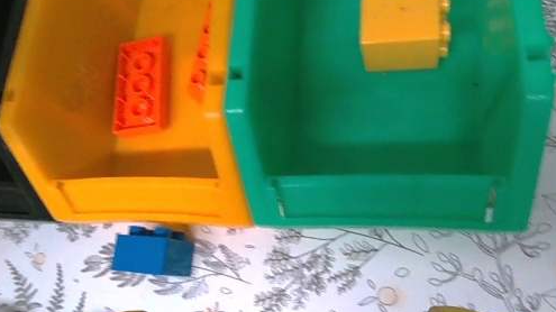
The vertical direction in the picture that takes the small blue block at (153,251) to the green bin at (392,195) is up.
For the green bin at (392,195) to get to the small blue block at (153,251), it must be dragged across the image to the left.
